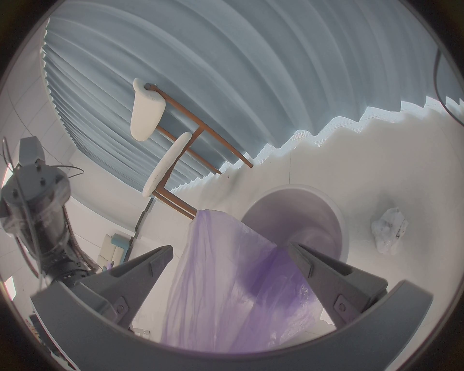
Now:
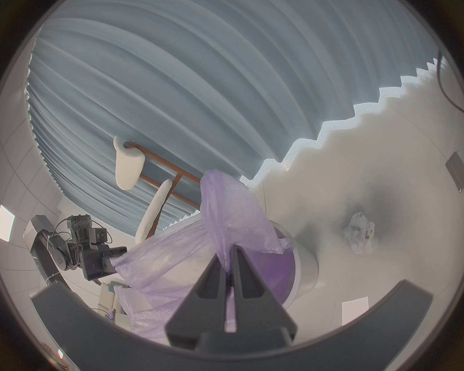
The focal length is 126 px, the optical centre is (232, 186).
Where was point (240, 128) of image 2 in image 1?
[279, 87]
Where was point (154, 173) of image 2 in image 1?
[172, 126]
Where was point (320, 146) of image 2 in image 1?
[360, 130]
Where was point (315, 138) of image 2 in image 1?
[357, 121]
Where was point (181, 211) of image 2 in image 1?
[194, 172]
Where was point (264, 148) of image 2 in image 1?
[301, 116]
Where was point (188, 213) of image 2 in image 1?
[201, 175]
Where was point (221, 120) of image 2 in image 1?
[259, 75]
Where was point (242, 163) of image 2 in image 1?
[273, 127]
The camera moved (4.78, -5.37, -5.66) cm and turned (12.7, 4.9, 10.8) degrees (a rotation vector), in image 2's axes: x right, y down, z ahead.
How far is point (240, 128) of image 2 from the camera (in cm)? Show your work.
Match in image 1: (279, 87)
Lens distortion: too large to triangulate
Estimated depth ~ 58.6 cm
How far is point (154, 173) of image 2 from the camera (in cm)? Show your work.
Match in image 1: (172, 126)
Lens distortion: too large to triangulate
Estimated depth ~ 83.8 cm
